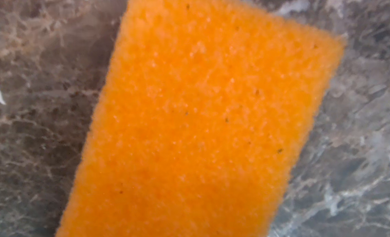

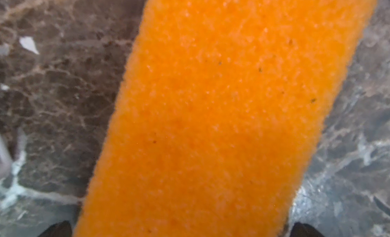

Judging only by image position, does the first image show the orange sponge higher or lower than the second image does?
lower
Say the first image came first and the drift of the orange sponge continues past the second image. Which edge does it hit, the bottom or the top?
the top
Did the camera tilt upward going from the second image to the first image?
yes
